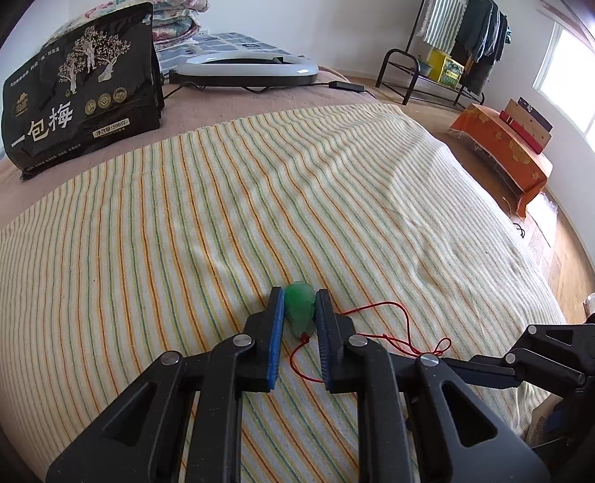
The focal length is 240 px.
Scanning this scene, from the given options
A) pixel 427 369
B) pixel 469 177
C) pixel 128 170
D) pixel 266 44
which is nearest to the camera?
pixel 427 369

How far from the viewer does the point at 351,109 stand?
0.277m

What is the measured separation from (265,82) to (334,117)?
0.381 ft

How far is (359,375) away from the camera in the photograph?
66 mm

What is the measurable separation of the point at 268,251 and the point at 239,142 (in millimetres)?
116

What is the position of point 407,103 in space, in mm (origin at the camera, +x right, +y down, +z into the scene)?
(828, -1033, 1410)

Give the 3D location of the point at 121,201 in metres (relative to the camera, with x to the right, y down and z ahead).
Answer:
(-0.132, -0.030, 0.139)

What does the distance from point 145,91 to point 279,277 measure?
229 mm

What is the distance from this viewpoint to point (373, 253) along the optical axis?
0.149m

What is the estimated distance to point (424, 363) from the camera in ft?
0.205

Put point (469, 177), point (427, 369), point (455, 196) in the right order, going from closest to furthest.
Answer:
point (427, 369) → point (455, 196) → point (469, 177)

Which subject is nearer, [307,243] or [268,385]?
[268,385]

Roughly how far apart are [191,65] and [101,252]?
1.021 ft

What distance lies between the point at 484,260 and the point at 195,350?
234 mm

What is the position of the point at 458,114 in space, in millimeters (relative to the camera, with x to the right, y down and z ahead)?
(1666, -1294, 1736)

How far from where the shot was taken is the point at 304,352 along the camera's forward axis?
0.108 metres

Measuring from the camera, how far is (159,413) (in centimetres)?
4.2

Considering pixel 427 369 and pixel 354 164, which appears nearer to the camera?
pixel 427 369

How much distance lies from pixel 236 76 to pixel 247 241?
253mm

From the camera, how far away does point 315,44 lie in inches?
49.05

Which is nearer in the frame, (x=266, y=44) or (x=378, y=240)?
(x=378, y=240)

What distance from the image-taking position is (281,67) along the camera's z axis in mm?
268

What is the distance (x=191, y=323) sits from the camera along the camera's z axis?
10.6 cm
